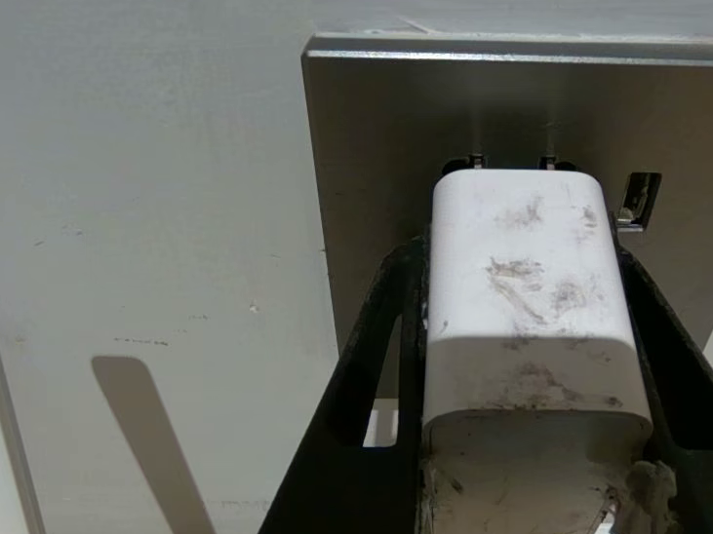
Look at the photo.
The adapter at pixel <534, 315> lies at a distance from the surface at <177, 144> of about 3.2 inches.
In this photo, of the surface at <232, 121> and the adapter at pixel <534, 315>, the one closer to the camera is the adapter at pixel <534, 315>.
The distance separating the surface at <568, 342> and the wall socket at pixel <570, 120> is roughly 1.7 inches.
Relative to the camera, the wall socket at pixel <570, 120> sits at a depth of 4.3 inches.
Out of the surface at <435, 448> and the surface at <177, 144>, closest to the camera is the surface at <435, 448>.
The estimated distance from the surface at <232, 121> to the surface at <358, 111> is 1.1 inches.
